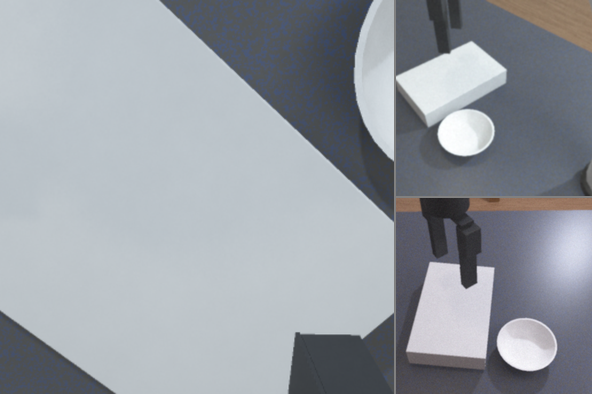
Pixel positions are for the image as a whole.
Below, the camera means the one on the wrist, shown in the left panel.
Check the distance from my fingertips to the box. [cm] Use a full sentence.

The box sits 9.3 cm from the gripper's fingertips.

